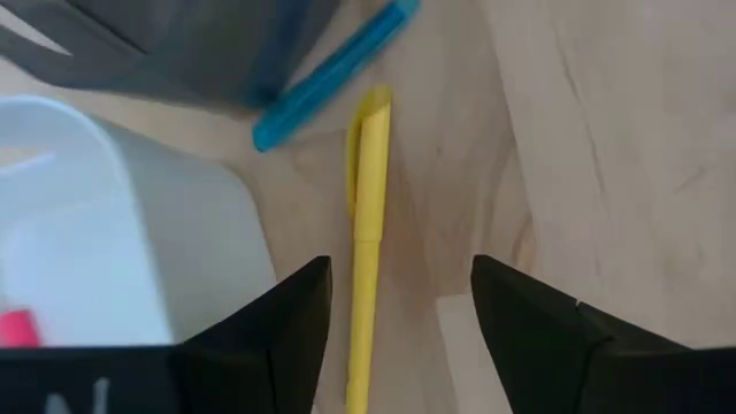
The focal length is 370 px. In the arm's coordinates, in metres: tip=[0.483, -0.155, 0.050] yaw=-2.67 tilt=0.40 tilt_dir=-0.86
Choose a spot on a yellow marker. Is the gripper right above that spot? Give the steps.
Yellow marker: pixel (367, 230)
Spot straight below the gripper: (407, 260)
Error right in the image ≈ -0.016 m
Error up in the image ≈ 0.013 m
Image right, in the arm's axes = (cos(yaw), sin(yaw)) = (cos(-2.67), sin(-2.67)) = (-0.891, -0.454)
Image up, in the arm's axes = (-sin(yaw), cos(yaw)) = (0.454, -0.891)
Move = error right × image right + error up × image up = -0.016 × (-0.891, -0.454) + 0.013 × (0.454, -0.891) = (0.020, -0.004) m
Goal = tip + move = (0.483, -0.155) + (0.020, -0.004) = (0.503, -0.159) m
Length of the move = √(0.020² + (-0.004)²) = 0.02040 m
Lined up (within 0.02 m)? 0.02040 ≥ 0.02, so no
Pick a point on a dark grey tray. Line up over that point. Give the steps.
Dark grey tray: pixel (173, 46)
Spot straight below the gripper: (407, 260)
Error right in the image ≈ -0.054 m
Error up in the image ≈ 0.057 m
Image right, in the arm's axes = (cos(yaw), sin(yaw)) = (cos(-2.67), sin(-2.67)) = (-0.891, -0.454)
Image up, in the arm's axes = (-sin(yaw), cos(yaw)) = (0.454, -0.891)
Move = error right × image right + error up × image up = -0.054 × (-0.891, -0.454) + 0.057 × (0.454, -0.891) = (0.074, -0.026) m
Goal = tip + move = (0.483, -0.155) + (0.074, -0.026) = (0.557, -0.181) m
Length of the move = √(0.074² + (-0.026)²) = 0.078 m
Lined up to begin with (within 0.02 m)? 0.078 ≥ 0.02, so no
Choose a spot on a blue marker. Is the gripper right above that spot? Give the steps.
Blue marker: pixel (334, 75)
Spot straight below the gripper: (407, 260)
Error right in the image ≈ -0.029 m
Error up in the image ≈ 0.075 m
Image right, in the arm's axes = (cos(yaw), sin(yaw)) = (cos(-2.67), sin(-2.67)) = (-0.891, -0.454)
Image up, in the arm's axes = (-sin(yaw), cos(yaw)) = (0.454, -0.891)
Move = error right × image right + error up × image up = -0.029 × (-0.891, -0.454) + 0.075 × (0.454, -0.891) = (0.060, -0.054) m
Goal = tip + move = (0.483, -0.155) + (0.060, -0.054) = (0.543, -0.209) m
Length of the move = √(0.060² + (-0.054)²) = 0.081 m
Lined up (within 0.02 m)? 0.081 ≥ 0.02, so no
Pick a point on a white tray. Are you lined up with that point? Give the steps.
White tray: pixel (115, 230)
Spot straight below the gripper: (407, 260)
Error right in the image ≈ -0.133 m
Error up in the image ≈ 0.013 m
Image right, in the arm's axes = (cos(yaw), sin(yaw)) = (cos(-2.67), sin(-2.67)) = (-0.891, -0.454)
Image up, in the arm's axes = (-sin(yaw), cos(yaw)) = (0.454, -0.891)
Move = error right × image right + error up × image up = -0.133 × (-0.891, -0.454) + 0.013 × (0.454, -0.891) = (0.124, 0.049) m
Goal = tip + move = (0.483, -0.155) + (0.124, 0.049) = (0.607, -0.106) m
Length of the move = √(0.124² + 0.049²) = 0.133 m
Lined up (within 0.02 m)? 0.133 ≥ 0.02, so no
